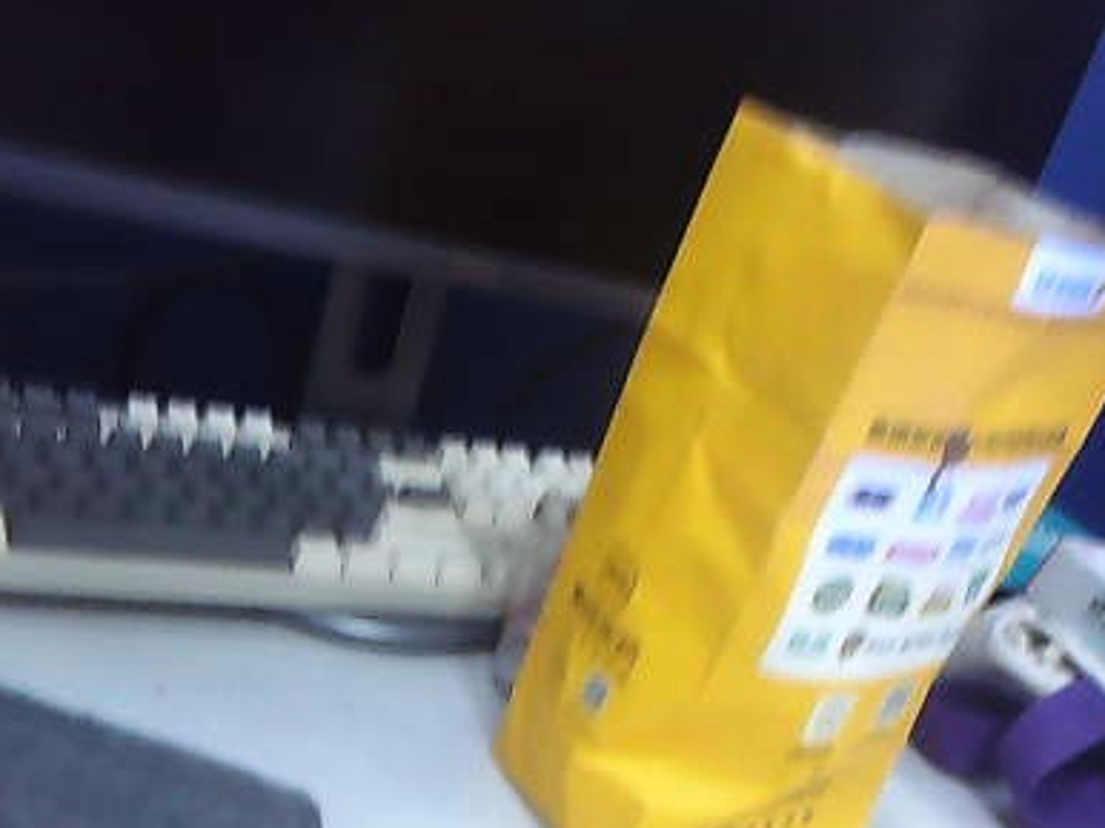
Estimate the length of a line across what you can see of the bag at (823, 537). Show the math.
Physical size ~ 15.5 cm
Edges: (608, 437), (974, 608)
Size in pixels = sqrt((974 - 608)**2 + (608 - 437)**2) = 404 px
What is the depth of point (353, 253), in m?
0.576
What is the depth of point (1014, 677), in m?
0.675
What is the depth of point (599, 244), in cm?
61.9
